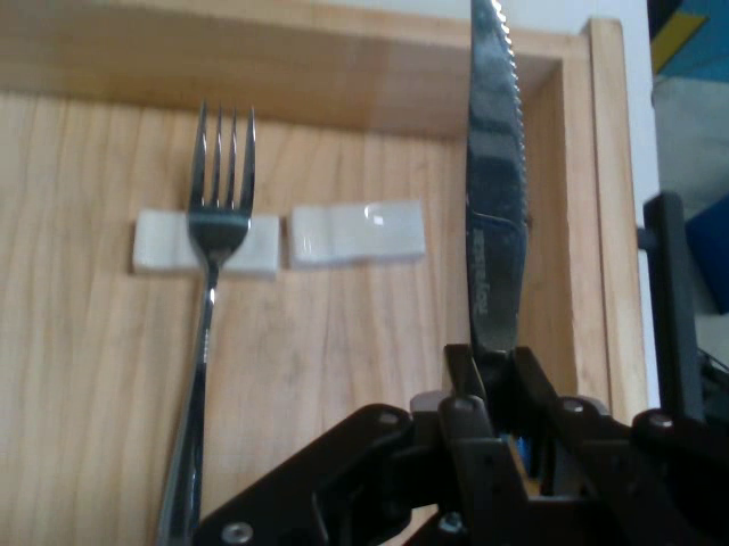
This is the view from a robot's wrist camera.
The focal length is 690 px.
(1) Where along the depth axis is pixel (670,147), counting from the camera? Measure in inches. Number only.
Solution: 48.6
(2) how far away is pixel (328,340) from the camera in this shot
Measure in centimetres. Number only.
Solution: 37.5
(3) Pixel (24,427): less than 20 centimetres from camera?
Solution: no
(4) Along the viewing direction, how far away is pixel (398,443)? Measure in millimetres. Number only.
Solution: 131
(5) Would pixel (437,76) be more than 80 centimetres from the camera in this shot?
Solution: no
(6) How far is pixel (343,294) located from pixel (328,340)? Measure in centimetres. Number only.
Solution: 2.8
